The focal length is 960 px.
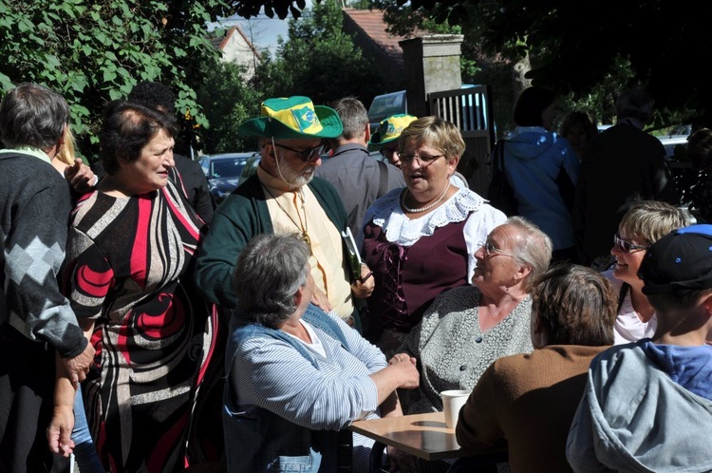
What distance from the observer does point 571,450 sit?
2447 mm

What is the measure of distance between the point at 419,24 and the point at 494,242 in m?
32.2

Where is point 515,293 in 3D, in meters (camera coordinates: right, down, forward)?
(0.64, 0.22, 3.83)

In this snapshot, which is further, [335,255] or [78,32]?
[78,32]

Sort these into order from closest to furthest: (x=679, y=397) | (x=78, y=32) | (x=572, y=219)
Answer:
(x=679, y=397)
(x=572, y=219)
(x=78, y=32)

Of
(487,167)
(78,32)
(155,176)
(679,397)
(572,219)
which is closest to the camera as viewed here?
(679,397)

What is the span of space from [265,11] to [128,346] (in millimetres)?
5307

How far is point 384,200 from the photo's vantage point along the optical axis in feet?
15.1

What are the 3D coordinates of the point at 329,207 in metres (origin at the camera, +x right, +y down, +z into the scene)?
(-0.12, -0.13, 4.32)

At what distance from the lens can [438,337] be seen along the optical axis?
12.7 ft

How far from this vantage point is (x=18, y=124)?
371 cm

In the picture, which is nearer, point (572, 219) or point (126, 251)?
point (126, 251)

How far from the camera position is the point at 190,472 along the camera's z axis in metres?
3.86

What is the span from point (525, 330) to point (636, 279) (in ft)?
1.72

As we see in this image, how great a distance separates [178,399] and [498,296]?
1376 mm

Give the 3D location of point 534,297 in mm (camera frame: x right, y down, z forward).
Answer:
(539, 185, 2916)

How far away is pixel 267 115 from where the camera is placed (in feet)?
13.2

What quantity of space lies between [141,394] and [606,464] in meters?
2.13

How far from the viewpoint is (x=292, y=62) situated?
136 ft

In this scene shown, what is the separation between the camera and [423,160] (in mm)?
4312

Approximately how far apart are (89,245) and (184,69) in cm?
657

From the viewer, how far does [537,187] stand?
6.11 m

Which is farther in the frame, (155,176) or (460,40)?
(460,40)
